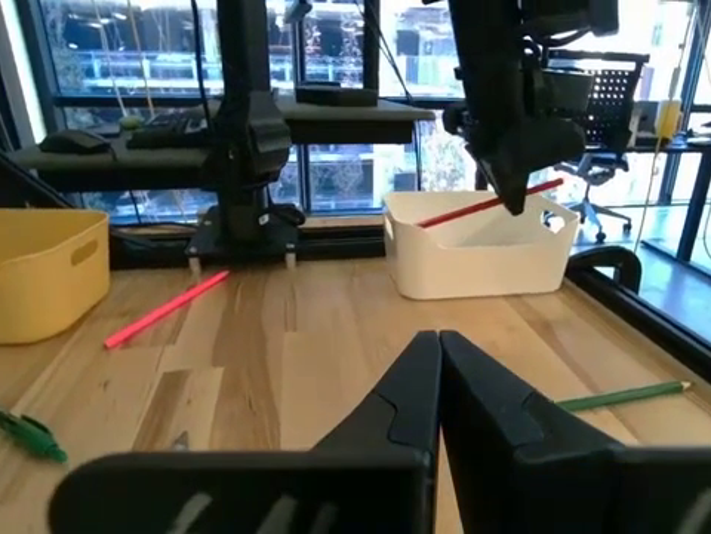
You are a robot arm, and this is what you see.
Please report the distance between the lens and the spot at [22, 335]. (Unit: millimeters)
~403 mm.

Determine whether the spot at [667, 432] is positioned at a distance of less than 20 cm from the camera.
No.

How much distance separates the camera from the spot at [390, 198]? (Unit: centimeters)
~56.7 cm.

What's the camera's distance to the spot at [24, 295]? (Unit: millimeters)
~388 mm.

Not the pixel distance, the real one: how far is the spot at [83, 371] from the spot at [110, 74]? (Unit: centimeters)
~338.2 cm.

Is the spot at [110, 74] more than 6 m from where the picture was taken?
No.

